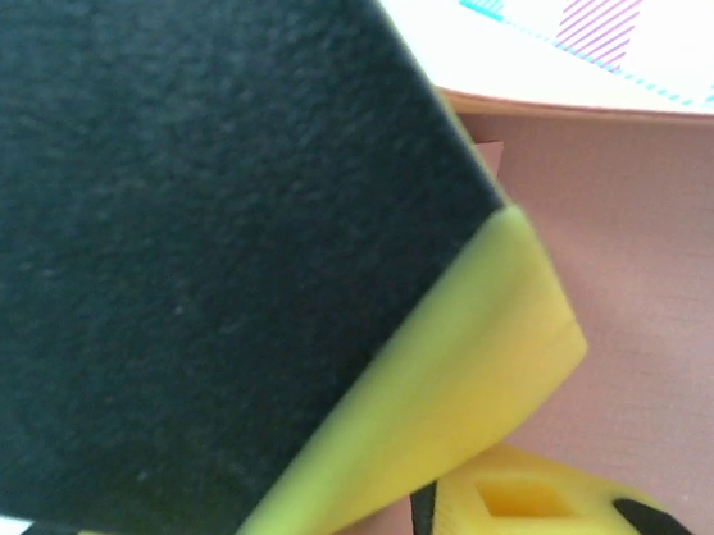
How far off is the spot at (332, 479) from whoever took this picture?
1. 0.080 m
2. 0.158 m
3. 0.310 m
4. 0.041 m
4
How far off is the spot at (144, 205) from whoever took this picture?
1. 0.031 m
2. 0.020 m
1
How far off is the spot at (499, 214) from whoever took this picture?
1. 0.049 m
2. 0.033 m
2
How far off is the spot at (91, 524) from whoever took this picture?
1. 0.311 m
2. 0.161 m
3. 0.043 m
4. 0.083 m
3
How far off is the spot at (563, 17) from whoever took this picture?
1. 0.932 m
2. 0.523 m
2
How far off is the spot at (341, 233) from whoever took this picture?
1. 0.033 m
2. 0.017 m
1
